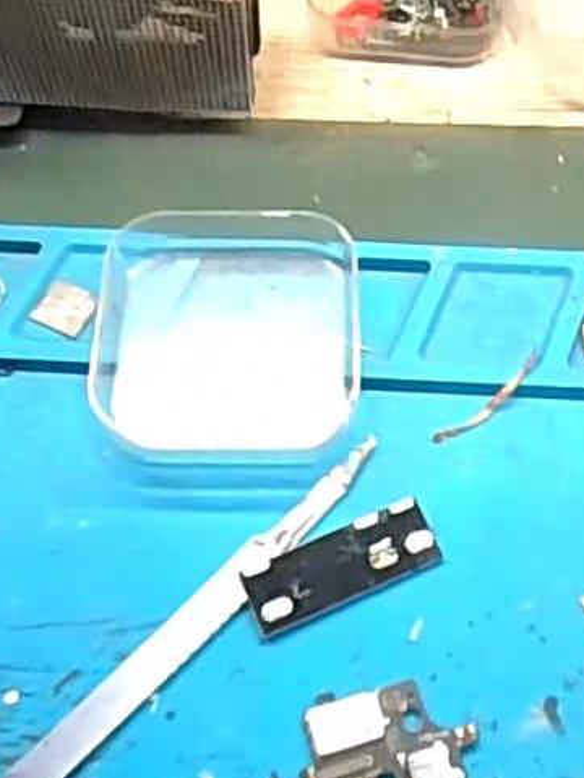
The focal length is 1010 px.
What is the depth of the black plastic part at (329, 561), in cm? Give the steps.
Edge pixels: (250, 609), (430, 527)
Actual size ≈ 4.4 cm
Size in the image = √((430 - 250)² + (609 - 527)²) = 198 px
Depth = focal length · actual size / size in the image = 1010 · 4.4 / 198 = 22.4 cm
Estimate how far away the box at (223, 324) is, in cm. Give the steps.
Edge pixels: (91, 338), (362, 340)
Actual size ≈ 6.6 cm
Size in the image = √((362 - 91)² + (340 - 338)²) = 271 px
Depth = focal length · actual size / size in the image = 1010 · 6.6 / 271 = 24.6 cm
